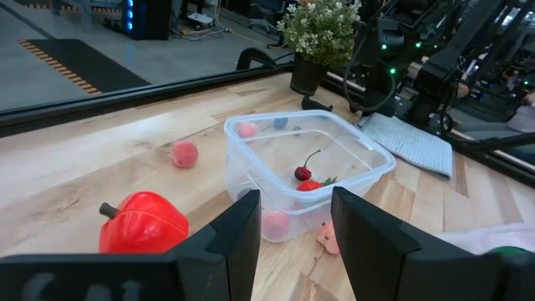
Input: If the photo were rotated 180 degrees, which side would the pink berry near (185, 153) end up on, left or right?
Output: right
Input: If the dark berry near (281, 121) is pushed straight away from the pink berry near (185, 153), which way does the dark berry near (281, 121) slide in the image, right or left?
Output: right
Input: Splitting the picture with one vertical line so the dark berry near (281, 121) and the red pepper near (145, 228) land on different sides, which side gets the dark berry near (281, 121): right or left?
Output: right
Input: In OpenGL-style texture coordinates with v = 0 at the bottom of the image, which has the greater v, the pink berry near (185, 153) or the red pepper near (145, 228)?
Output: the pink berry
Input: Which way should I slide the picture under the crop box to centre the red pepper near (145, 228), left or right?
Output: right
